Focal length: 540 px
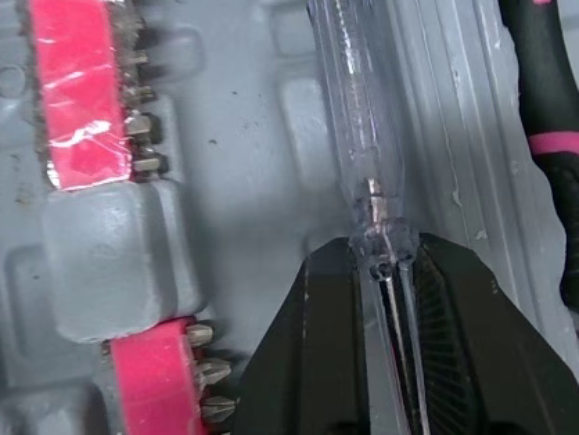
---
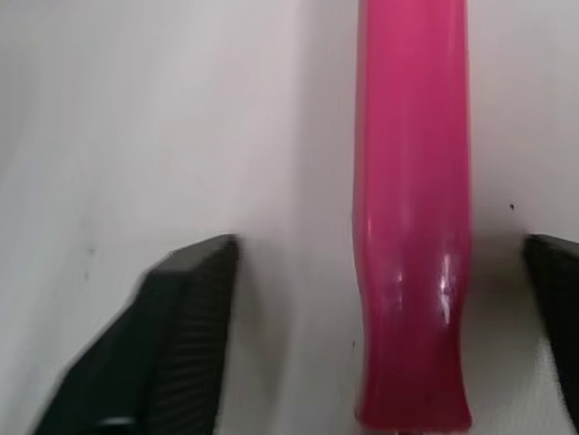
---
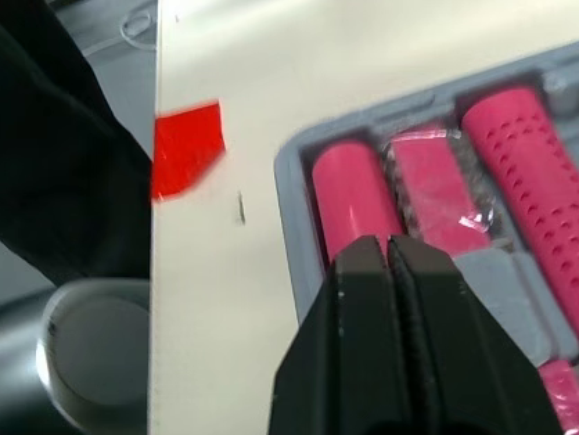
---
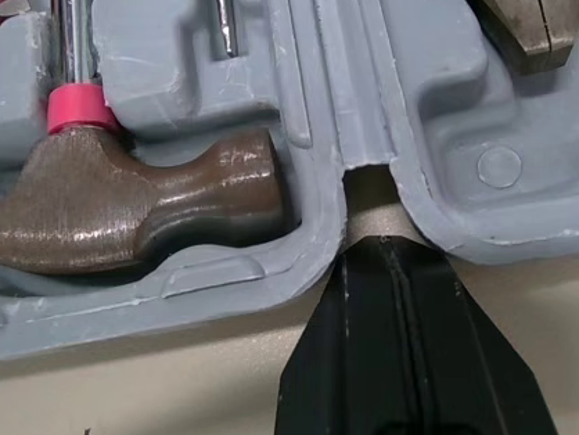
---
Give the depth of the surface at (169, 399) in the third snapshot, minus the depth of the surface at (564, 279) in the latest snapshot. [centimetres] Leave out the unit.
6.2
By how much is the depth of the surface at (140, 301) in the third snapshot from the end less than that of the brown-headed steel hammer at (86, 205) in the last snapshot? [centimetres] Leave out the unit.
2.5
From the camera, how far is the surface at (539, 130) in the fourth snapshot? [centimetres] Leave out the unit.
9.3
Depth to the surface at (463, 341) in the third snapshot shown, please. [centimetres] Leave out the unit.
6.5
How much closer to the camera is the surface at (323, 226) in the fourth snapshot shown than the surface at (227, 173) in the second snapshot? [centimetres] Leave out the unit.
2.2
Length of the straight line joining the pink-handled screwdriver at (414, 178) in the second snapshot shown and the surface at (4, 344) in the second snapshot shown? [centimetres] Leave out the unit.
7.9
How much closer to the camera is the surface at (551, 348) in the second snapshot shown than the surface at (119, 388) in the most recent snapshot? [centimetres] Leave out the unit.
2.1
